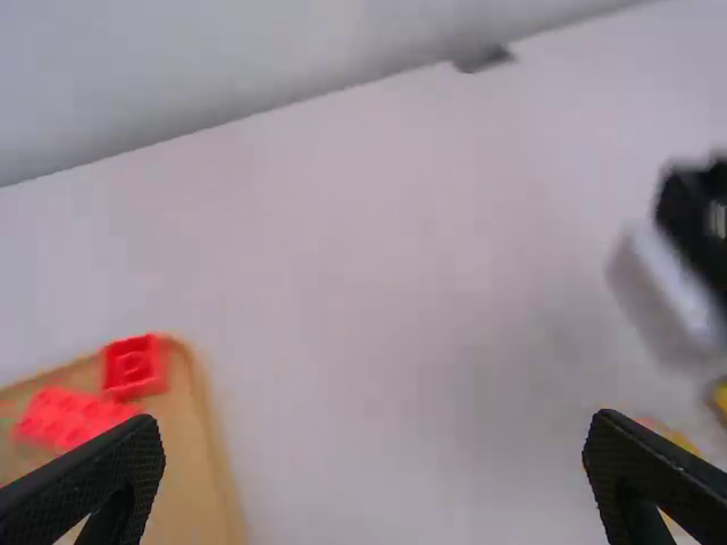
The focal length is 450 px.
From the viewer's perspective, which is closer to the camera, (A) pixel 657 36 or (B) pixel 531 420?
(B) pixel 531 420

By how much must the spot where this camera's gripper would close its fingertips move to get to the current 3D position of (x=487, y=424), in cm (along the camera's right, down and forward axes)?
(7.0, 5.7, 17.8)

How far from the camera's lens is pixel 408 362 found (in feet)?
0.964

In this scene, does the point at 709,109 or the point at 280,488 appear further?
the point at 709,109

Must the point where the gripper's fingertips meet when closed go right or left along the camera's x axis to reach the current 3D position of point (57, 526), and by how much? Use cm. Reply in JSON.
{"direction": "left", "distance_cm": 4.7}

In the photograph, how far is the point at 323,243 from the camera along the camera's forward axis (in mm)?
344

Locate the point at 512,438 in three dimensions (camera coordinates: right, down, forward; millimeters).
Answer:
(85, 98, 268)

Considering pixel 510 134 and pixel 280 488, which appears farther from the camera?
pixel 510 134

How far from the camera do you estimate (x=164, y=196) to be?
37.0cm

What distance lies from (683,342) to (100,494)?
0.343m

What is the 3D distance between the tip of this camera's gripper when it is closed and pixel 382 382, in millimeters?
195

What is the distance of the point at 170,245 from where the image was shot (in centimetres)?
34.4

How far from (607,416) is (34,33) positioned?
1.398 ft

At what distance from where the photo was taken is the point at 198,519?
24.2cm

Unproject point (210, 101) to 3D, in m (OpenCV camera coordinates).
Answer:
(-0.153, -0.165, 0.414)

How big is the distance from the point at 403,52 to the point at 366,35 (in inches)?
1.97

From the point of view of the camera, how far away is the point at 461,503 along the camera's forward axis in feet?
0.822

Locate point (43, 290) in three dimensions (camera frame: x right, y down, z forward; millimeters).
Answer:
(-243, 10, 323)

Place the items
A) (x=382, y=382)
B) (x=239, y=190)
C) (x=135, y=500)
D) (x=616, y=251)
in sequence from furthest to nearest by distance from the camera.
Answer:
(x=239, y=190) → (x=616, y=251) → (x=382, y=382) → (x=135, y=500)

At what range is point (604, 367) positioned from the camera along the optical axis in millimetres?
291

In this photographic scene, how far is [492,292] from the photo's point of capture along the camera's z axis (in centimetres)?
32.1

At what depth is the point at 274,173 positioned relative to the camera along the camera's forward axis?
0.384 m

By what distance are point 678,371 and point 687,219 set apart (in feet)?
0.485

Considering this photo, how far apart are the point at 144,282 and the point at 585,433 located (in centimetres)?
31.8

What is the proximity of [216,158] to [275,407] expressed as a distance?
0.766 ft

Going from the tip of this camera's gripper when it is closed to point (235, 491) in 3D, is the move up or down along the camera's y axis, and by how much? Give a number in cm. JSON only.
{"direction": "down", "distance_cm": 8.8}

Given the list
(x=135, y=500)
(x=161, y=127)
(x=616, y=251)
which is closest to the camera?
(x=135, y=500)
